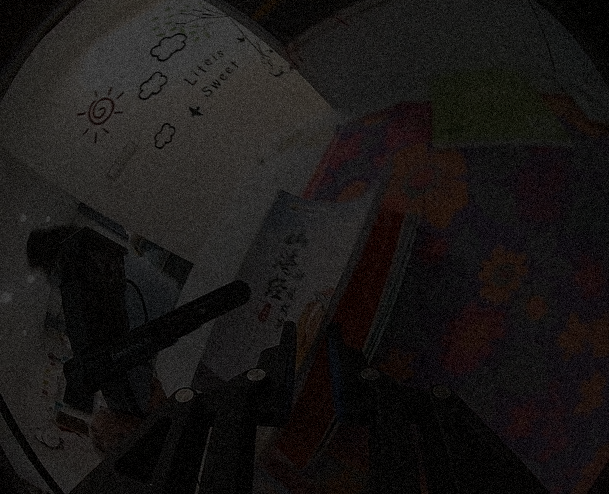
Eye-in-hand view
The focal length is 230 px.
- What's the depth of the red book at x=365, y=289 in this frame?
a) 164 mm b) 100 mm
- a
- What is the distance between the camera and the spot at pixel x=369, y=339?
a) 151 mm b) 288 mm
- a
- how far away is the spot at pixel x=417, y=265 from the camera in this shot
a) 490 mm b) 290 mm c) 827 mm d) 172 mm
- d
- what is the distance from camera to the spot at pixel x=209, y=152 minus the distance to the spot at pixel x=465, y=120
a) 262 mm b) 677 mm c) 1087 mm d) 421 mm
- c
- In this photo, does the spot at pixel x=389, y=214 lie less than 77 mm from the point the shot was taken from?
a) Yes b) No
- b
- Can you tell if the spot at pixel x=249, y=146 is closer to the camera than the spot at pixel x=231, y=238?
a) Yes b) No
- b
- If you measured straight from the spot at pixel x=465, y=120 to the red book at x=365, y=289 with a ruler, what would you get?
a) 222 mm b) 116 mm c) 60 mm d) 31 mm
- a
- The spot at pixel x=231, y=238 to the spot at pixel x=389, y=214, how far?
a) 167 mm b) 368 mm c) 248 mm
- b
